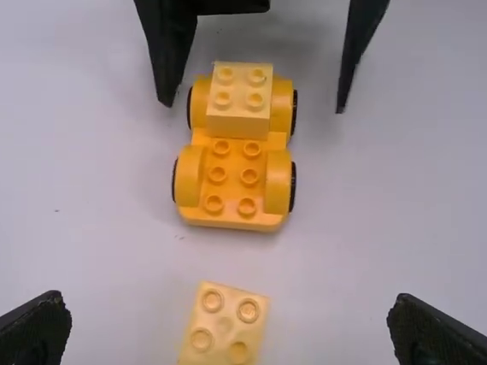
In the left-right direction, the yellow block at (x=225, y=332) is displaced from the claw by 1 millimetre left.
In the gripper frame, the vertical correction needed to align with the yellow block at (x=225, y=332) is 41 millimetres down.
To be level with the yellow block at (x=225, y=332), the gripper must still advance 28 millimetres.
